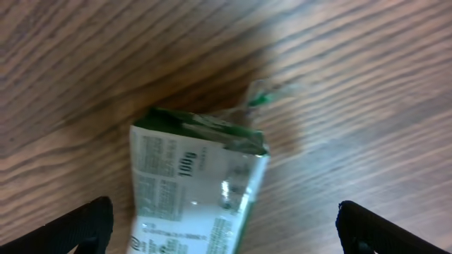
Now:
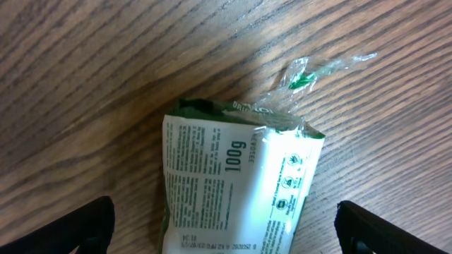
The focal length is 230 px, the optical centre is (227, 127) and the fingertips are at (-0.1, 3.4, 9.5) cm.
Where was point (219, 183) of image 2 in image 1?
[173, 184]
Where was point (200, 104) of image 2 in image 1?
[166, 115]
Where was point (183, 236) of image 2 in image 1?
[144, 223]
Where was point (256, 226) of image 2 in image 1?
[204, 222]
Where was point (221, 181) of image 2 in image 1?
[174, 183]
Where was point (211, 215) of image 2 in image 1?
[166, 209]
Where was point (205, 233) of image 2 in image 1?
[162, 222]
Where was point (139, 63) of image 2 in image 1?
[120, 72]
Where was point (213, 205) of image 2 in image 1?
[168, 201]
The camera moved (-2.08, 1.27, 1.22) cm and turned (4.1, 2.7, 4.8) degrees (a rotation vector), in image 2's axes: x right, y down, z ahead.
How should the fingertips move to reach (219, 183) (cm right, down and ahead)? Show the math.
Match in image 1: (173, 184)
Lens distortion: small
Corrected for the turn = (173, 184) rotated by (-4.1, -2.7, -4.8) degrees = (166, 208)
Disparity in x = 166 - 219 = -53 px
Pixels from centre = 166 - 227 = -61 px
Depth = (focal length · move right - pixels from centre · move ahead) / disparity = (230 · (-2.08) - (-61) · 1.22) / (-53) = (-478.4 - (-74.42)) / (-53) = -403.98 / (-53) = 7.6 cm
Right of the camera = (x - centre x) · depth / focal length = (219 - 227) · 7.6 / 230 = -0.3 cm
Down from the camera = (y - centre y) · depth / focal length = (183 - 127) · 7.6 / 230 = 1.9 cm
Offset = (right, down, depth) - fingertips = (-0.3, 1.9, 7.6) - (-0.1, 3.4, 9.5) = (-0.2, -1.5, -1.9) cm
Is that point where the fingertips would close? no
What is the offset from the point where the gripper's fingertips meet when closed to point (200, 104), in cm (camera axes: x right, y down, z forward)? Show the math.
Match in image 1: (166, 115)
Lens distortion: small
Corrected for the turn = (166, 115) rotated by (-4.1, -2.7, -4.8) degrees = (154, 137)
Disparity in x = 154 - 200 = -46 px
Pixels from centre = 154 - 227 = -73 px
Depth = (focal length · move right - pixels from centre · move ahead) / disparity = (230 · (-2.08) - (-73) · 1.22) / (-46) = (-478.4 - (-89.06)) / (-46) = -389.34 / (-46) = 8.5 cm
Right of the camera = (x - centre x) · depth / focal length = (200 - 227) · 8.5 / 230 = -1.0 cm
Down from the camera = (y - centre y) · depth / focal length = (104 - 127) · 8.5 / 230 = -0.8 cm
Offset = (right, down, depth) - fingertips = (-1.0, -0.8, 8.5) - (-0.1, 3.4, 9.5) = (-0.9, -4.2, -1.0) cm
Is that point where the fingertips would close? no
